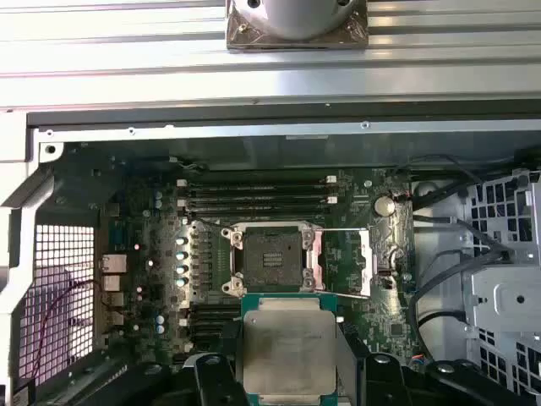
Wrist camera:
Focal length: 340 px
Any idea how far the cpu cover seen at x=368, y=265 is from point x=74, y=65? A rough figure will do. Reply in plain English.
Taking depth into account, the cpu cover seen at x=368, y=265 and point x=74, y=65 are 38 cm apart.
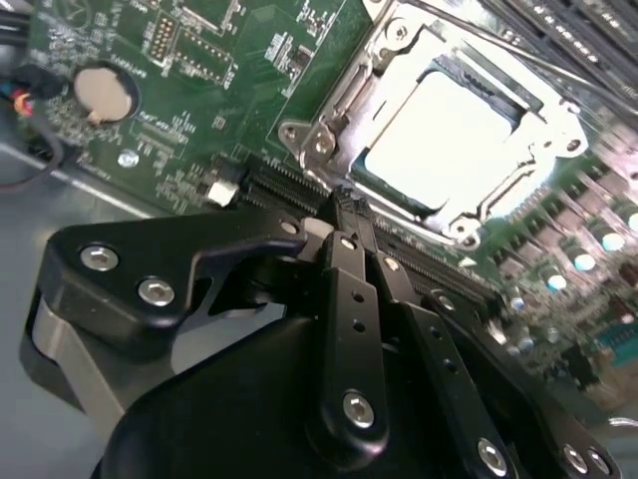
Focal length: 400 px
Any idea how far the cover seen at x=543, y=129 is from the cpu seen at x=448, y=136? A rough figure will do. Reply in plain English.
Taking depth into account, the cover seen at x=543, y=129 and the cpu seen at x=448, y=136 are 4 cm apart.
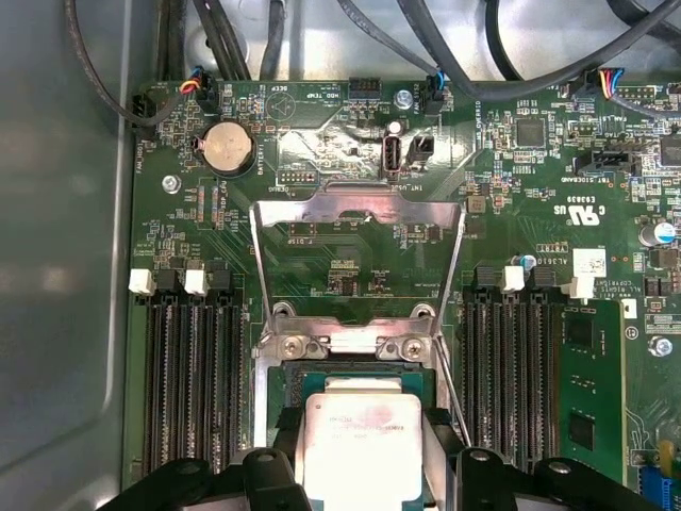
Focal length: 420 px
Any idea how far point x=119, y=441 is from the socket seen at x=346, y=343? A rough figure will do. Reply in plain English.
Taking depth into account, point x=119, y=441 and the socket seen at x=346, y=343 are 10 cm apart.
